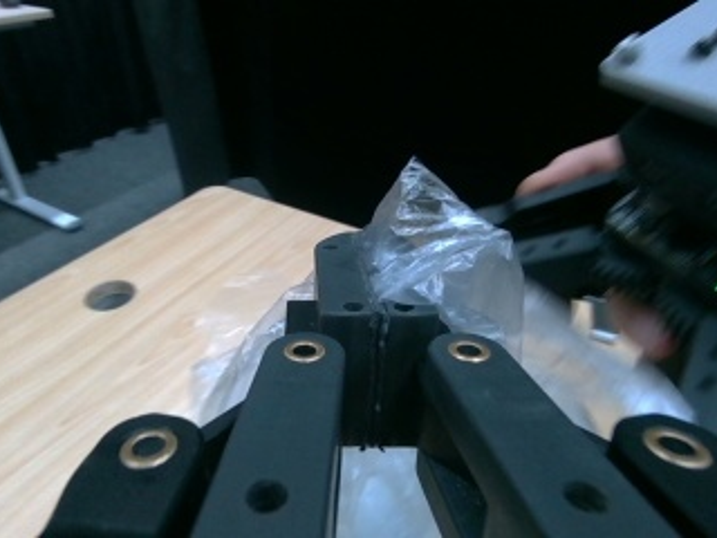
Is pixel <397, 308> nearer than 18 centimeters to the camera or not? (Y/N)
Y.

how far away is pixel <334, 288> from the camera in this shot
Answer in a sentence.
It's about 9.6 centimeters away.

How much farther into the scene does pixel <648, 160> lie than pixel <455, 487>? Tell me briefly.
Around 7.8 centimeters deeper.

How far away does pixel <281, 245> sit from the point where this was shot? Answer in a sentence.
I'd estimate 56.9 centimeters.

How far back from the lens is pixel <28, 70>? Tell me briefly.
206.4 centimeters, roughly.

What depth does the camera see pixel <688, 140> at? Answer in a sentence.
It's 14.4 centimeters away.

